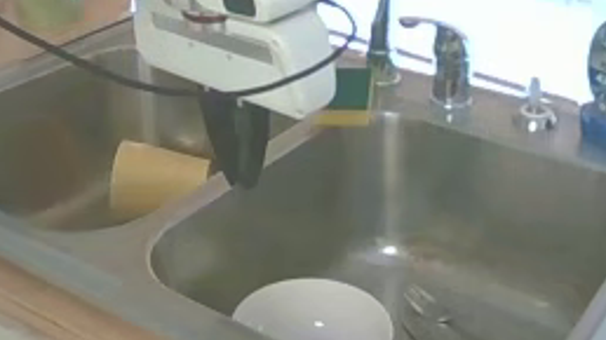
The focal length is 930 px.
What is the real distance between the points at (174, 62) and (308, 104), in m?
0.147
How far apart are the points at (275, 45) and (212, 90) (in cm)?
12.0
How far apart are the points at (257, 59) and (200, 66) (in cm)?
7.2
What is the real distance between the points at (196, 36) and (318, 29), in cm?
11.5
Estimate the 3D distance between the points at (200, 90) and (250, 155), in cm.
6.9
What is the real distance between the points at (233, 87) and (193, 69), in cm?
4.8
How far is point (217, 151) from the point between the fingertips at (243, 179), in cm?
3.4
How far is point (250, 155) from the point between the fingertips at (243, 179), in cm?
4.3
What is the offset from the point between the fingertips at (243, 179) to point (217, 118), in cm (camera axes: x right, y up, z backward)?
-1.8, 5.3, 2.8
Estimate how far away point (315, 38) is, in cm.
67.7
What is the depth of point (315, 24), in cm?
67.9
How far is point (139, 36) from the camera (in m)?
0.789
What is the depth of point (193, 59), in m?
0.748
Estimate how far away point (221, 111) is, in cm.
77.0
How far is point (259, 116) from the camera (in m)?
0.749
